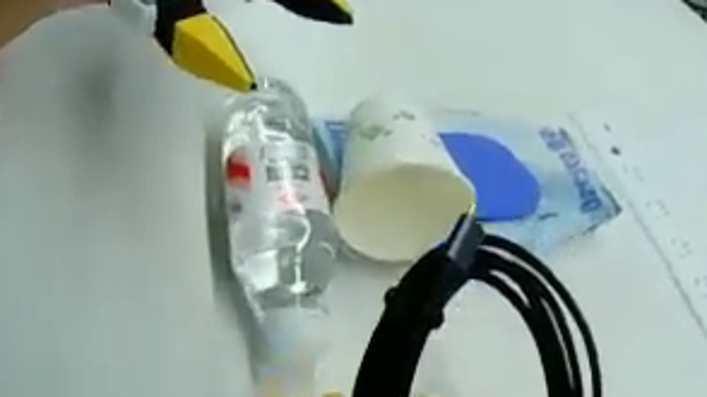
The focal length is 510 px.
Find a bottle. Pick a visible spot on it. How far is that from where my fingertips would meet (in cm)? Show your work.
Where the fingertips would meet: pixel (404, 381), depth ≈ 12.8 cm
Bottle: pixel (282, 236), depth ≈ 25.2 cm
Forward = object depth − fingertip depth = 25.2 − 12.8 = 12.4 cm
Right of the fingertips ≈ -5.1 cm
Down from the fingertips ≈ -2.3 cm
Total distance = √(forward² + right² + down²) = √(12.4² + (-5.1)² + (-2.3)²) = 13.6 cm
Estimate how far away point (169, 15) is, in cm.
24.0
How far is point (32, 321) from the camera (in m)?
0.23
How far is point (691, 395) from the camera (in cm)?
29.0
